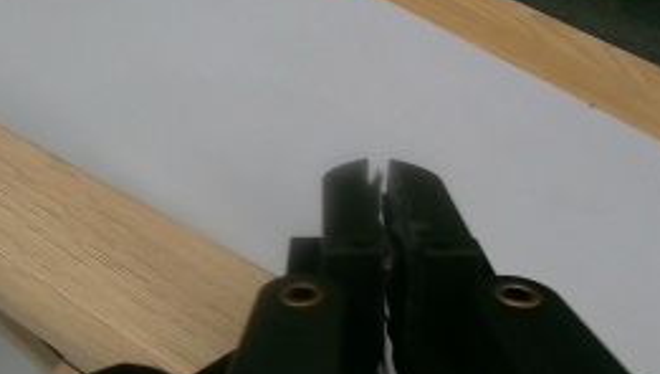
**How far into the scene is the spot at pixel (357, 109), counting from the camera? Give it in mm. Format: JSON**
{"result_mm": 308}

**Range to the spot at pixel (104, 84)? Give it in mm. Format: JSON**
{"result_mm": 315}

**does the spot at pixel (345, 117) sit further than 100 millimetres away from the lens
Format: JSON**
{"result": true}

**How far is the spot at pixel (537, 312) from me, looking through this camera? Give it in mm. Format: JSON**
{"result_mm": 67}

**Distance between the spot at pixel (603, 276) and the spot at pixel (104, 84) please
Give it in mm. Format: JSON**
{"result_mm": 279}

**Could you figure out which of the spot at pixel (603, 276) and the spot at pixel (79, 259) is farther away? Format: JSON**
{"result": "spot at pixel (603, 276)"}

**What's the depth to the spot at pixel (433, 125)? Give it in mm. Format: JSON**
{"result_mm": 303}

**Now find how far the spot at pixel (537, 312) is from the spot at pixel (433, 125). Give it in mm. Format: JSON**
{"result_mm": 243}

